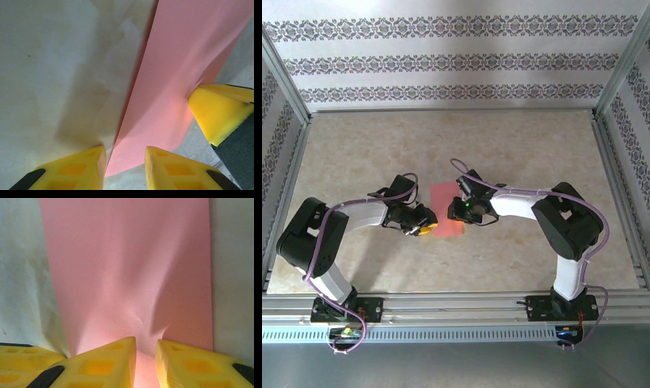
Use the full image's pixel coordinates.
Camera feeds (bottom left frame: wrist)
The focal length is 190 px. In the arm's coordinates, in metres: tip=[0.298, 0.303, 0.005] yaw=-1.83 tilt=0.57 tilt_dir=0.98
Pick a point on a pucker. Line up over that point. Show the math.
Pucker: pixel (143, 318)
Spot straight below the gripper: (154, 346)
Offset right in the picture ≈ -0.005 m
Offset up in the picture ≈ 0.014 m
Picture right, in the arm's axes = (cos(yaw), sin(yaw)) = (cos(-1.83), sin(-1.83)) = (-0.256, -0.967)
Picture up, in the arm's axes = (-sin(yaw), cos(yaw)) = (0.967, -0.256)
Move = offset right × picture right + offset up × picture up = -0.005 × (-0.256, -0.967) + 0.014 × (0.967, -0.256) = (0.015, 0.001) m
Goal = tip + move = (0.298, 0.303) + (0.015, 0.001) = (0.313, 0.304) m
Distance to move = √(0.015² + 0.001²) = 0.015 m
Lined up to begin with (within 0.02 m)? 0.015 < 0.02, so yes
